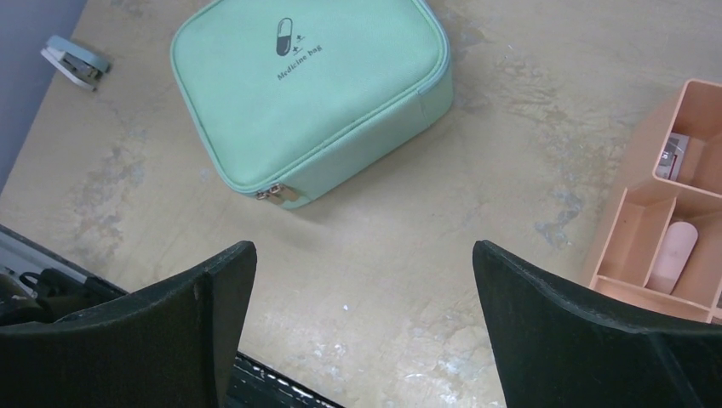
Euclidean the spot at (637, 183)–the spot at (226, 238) (m)	0.430
Euclidean the spot at (312, 377)–the spot at (217, 201) (m)	0.242
Euclidean the spot at (655, 81)–the spot at (332, 193) (m)	0.352
viewer distance to the spot at (564, 116) (m)	0.380
sensor-to-spot at (226, 238) distance (m)	0.457
camera depth of the spot at (217, 201) (m)	0.467
the spot at (332, 193) depth (m)	0.430
